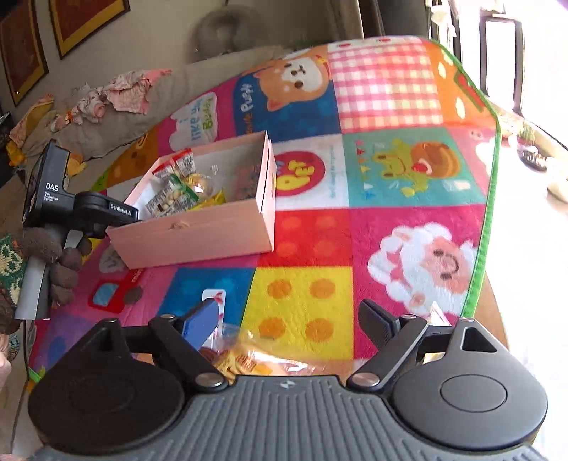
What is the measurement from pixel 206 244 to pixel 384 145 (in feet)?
1.056

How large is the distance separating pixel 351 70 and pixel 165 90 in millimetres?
976

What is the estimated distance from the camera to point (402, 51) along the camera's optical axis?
1.215 feet

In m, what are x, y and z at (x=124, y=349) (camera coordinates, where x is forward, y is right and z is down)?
(0.064, -0.049, 0.033)

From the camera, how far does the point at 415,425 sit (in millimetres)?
39

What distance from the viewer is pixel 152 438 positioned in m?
0.035

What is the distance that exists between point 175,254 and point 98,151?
1.455m

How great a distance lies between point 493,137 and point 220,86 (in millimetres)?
558

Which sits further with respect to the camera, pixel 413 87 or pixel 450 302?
pixel 413 87

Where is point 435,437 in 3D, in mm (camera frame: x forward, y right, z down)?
(34, 28, 38)

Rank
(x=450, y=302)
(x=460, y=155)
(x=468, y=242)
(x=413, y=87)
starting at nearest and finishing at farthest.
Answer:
(x=450, y=302)
(x=468, y=242)
(x=460, y=155)
(x=413, y=87)

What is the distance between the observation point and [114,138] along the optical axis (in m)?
1.150

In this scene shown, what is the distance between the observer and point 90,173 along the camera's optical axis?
1023mm

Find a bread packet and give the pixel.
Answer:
[241,358]

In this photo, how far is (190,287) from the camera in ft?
0.885

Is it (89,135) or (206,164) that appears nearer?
(206,164)

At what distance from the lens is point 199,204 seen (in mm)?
328

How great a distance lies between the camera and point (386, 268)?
0.243m

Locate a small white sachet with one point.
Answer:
(212,296)
